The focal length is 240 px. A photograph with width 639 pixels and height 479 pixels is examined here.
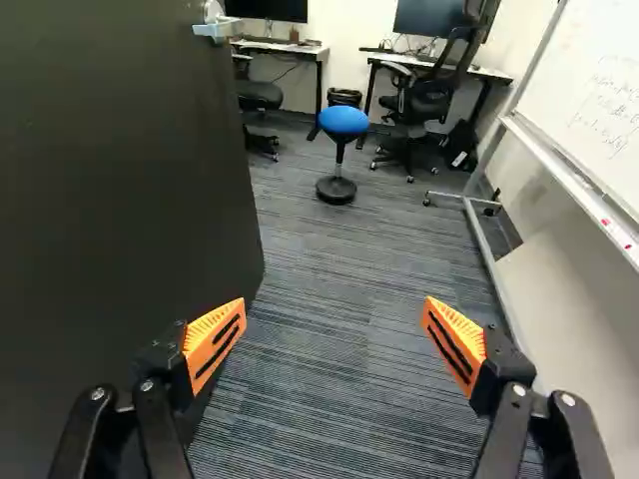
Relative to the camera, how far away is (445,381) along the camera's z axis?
0.965m

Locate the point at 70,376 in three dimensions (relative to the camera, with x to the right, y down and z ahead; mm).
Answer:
(-368, 181, 323)

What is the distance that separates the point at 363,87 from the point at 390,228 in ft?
6.252

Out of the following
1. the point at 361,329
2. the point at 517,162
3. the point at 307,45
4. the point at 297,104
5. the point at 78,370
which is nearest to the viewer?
the point at 78,370

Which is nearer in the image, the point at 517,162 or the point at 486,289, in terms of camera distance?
the point at 486,289

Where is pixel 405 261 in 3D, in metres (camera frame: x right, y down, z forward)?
(0.463, 0.071, 1.421)

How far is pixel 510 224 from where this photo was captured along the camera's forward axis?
5.393 ft

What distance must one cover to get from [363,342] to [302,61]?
2.914 meters

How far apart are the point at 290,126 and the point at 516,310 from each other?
281.1 centimetres

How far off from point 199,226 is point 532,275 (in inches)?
56.83

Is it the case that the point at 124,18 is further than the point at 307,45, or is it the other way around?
the point at 307,45

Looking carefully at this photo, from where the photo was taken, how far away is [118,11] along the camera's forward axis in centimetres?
33.0

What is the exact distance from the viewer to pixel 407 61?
1.977 m

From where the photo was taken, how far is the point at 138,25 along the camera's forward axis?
367 millimetres

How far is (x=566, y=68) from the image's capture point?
98.8 cm

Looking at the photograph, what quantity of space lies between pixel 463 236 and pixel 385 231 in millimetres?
546

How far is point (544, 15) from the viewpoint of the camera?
1649mm

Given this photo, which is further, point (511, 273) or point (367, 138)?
point (367, 138)

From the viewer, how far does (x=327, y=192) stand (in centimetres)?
173.2

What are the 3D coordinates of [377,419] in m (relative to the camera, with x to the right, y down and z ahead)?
(0.180, 0.620, 0.857)

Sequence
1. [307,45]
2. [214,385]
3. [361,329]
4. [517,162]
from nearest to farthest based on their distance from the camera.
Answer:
[214,385] < [361,329] < [517,162] < [307,45]

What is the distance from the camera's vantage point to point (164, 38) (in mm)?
423

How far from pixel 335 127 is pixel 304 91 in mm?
1809
